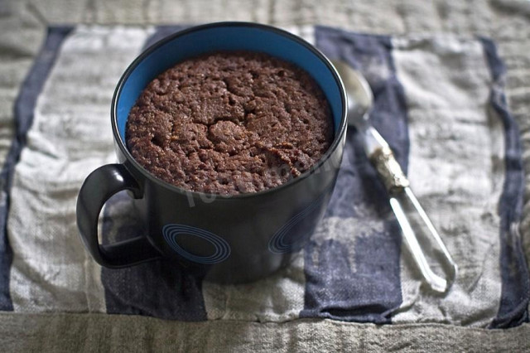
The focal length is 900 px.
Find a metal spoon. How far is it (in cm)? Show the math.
Location: (393, 180)
Opposite edges: (339, 60), (445, 291)
Apparent size = sqrt((445 - 339)^2 + (291 - 60)^2) = 254 px
Physical size: about 11.4 cm
Depth = focal length * physical size / apparent size = 900 * 11.4 / 254 = 40.4 cm
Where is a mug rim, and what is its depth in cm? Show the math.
Location: (218, 195)
Opposite edges: (110, 113), (345, 107)
Apparent size = sqrt((345 - 110)^2 + (113 - 107)^2) = 235 px
Physical size: about 8.9 cm
Depth = focal length * physical size / apparent size = 900 * 8.9 / 235 = 34.1 cm
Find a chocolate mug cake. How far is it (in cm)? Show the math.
Location: (230, 123)
Opposite edges: (127, 130), (330, 117)
Apparent size = sqrt((330 - 127)^2 + (130 - 117)^2) = 203 px
Physical size: about 8.0 cm
Depth = focal length * physical size / apparent size = 900 * 8.0 / 203 = 35.5 cm
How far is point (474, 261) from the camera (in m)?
0.387
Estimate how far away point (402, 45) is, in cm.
47.1
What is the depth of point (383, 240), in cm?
39.4
